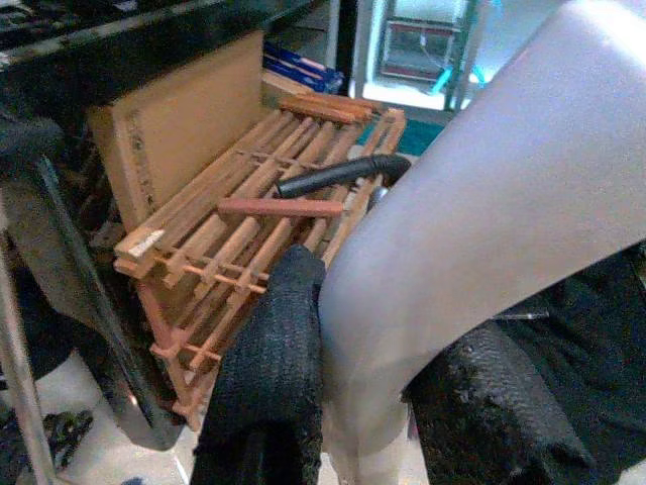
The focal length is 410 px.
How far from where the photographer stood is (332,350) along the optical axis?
7.0 cm

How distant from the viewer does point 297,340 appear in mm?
62

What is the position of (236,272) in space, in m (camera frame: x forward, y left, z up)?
(0.489, 0.103, -0.042)

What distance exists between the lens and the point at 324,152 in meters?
0.75

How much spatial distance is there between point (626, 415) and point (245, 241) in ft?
1.94

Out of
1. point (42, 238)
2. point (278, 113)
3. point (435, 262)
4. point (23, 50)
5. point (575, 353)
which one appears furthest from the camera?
point (278, 113)

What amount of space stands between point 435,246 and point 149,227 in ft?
1.72

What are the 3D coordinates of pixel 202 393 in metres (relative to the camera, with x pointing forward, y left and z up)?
(0.738, 0.218, -0.283)

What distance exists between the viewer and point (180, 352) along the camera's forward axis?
64.3 cm

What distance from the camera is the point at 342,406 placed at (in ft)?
0.25

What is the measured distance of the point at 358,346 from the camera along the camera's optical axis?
0.07 m

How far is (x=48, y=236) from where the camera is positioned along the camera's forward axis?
0.44 meters

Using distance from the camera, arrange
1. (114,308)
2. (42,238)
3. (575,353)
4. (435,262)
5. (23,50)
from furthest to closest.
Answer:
(575,353) > (114,308) > (42,238) > (23,50) > (435,262)

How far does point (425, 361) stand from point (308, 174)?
53.2 centimetres

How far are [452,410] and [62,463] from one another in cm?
89.4

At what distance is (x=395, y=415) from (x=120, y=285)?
0.52 metres

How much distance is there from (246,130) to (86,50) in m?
0.46

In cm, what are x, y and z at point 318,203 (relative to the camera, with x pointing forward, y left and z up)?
(53.9, 0.6, 4.4)

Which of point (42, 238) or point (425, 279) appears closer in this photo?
point (425, 279)

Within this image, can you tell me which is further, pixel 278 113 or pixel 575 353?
pixel 278 113

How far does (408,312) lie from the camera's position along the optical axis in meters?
0.06

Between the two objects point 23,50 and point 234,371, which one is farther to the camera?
point 23,50

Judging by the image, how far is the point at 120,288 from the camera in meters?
0.52
